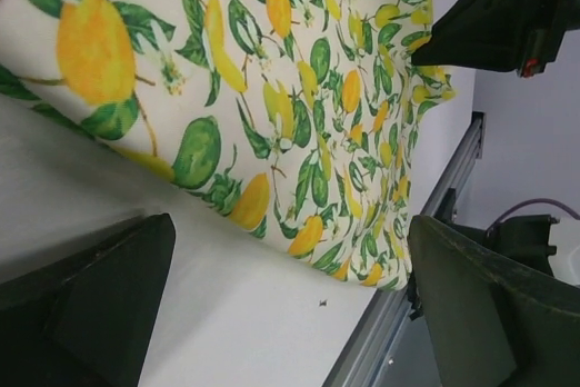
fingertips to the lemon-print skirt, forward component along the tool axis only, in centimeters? approx. 4.9 cm
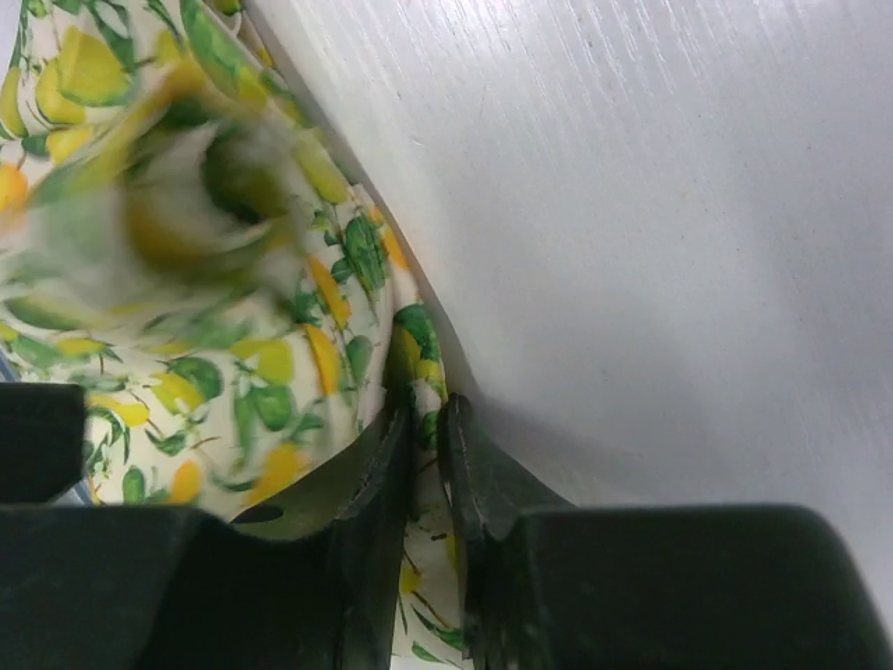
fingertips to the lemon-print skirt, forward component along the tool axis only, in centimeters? approx. 2.5 cm
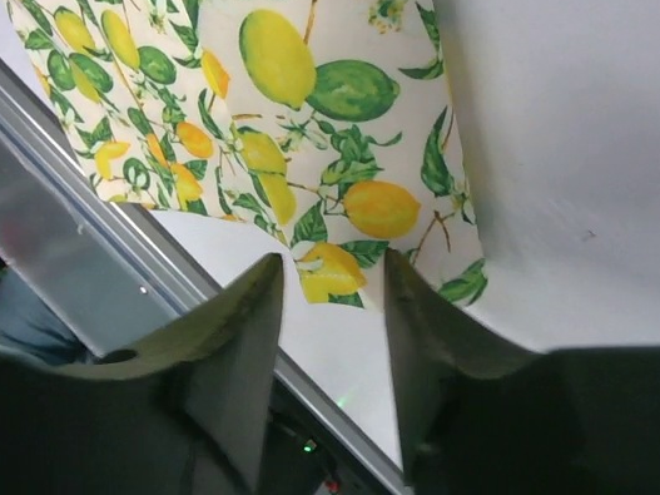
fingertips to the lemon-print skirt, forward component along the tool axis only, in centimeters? approx. 3.3 cm
